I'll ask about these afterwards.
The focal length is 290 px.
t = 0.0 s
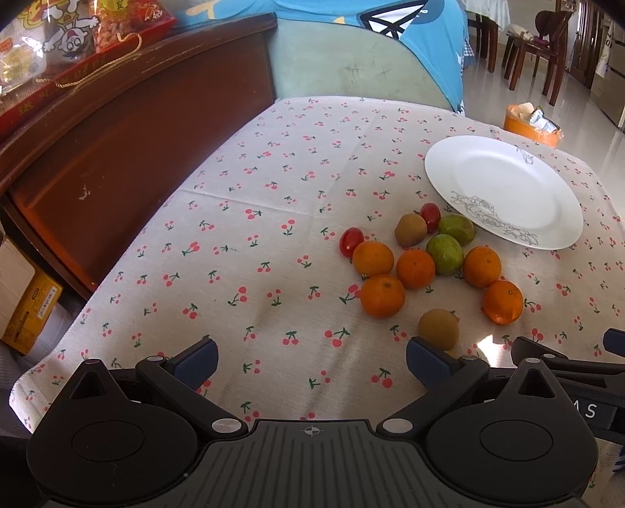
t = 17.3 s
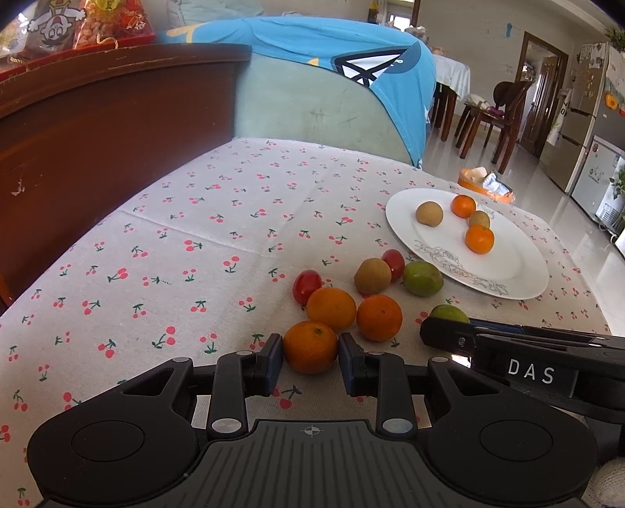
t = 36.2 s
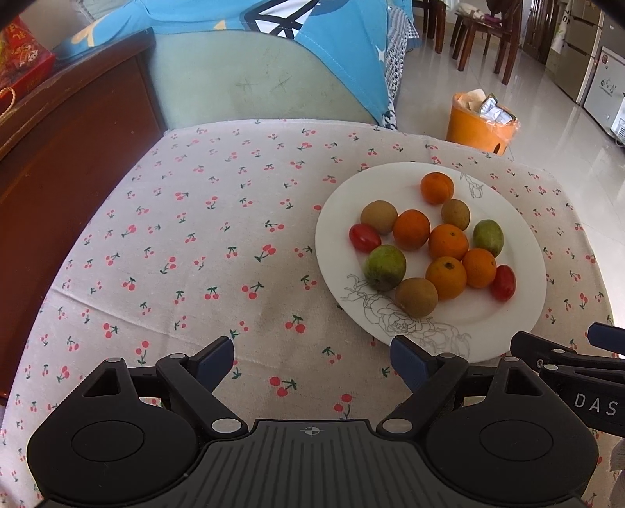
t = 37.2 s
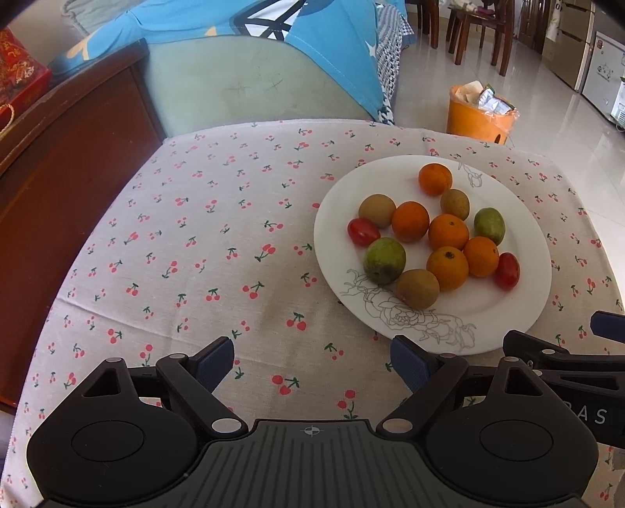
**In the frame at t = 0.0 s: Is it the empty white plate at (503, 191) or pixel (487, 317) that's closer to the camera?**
Pixel (487, 317).

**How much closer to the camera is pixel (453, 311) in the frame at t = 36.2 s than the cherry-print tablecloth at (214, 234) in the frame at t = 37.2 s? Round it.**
6 centimeters.

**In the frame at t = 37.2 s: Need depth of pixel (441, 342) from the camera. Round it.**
17 centimeters.

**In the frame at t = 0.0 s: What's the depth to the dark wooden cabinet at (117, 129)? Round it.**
22 centimeters.

